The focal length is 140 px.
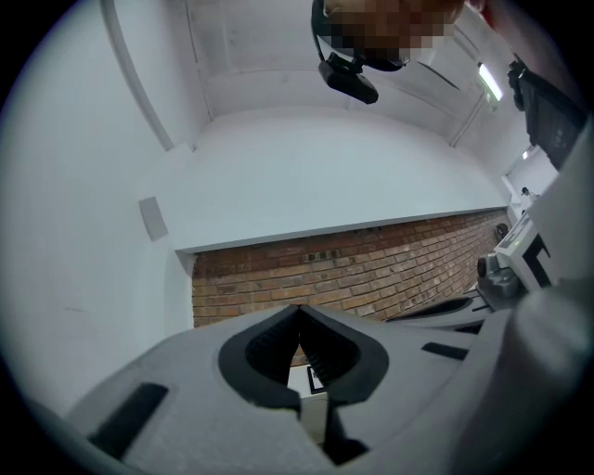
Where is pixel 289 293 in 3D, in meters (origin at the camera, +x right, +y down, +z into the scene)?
(-0.040, 0.309, 0.707)

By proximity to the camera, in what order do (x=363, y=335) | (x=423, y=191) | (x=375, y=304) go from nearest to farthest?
(x=363, y=335) < (x=375, y=304) < (x=423, y=191)

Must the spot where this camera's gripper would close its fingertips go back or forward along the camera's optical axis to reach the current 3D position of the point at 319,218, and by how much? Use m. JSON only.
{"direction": "forward", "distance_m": 0.609}

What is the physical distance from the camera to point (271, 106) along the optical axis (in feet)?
4.535

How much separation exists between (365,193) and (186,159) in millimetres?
1270

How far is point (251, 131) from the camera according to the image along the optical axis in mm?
1080

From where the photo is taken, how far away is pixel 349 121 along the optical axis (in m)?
1.254

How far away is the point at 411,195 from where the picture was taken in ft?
2.697

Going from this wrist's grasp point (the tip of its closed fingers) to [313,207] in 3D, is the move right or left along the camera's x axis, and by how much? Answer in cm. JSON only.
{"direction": "right", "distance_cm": 8.2}

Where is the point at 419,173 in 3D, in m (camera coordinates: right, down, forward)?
(1.081, -0.545, 0.941)

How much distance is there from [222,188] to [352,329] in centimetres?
93.8

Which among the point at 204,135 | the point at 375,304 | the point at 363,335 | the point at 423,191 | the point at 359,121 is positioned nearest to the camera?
the point at 363,335

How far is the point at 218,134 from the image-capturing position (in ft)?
3.547

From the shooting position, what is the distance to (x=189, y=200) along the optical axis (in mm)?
748

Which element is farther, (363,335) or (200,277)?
(200,277)

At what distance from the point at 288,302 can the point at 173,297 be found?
1.971 feet

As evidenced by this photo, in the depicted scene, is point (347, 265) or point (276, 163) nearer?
point (347, 265)

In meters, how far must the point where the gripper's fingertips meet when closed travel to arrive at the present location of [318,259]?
0.693

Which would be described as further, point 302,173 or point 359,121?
point 359,121

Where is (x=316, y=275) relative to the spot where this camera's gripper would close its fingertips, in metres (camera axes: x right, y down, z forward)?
(0.104, 0.166, 0.640)

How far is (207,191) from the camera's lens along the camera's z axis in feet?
2.550

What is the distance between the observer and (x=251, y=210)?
72.9cm

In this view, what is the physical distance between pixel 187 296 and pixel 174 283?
0.389 feet

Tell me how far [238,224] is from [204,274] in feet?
1.261

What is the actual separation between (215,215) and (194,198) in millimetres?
239

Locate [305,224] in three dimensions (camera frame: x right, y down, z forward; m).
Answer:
(0.046, -0.058, 0.704)

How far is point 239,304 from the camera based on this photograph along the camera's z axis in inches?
26.51
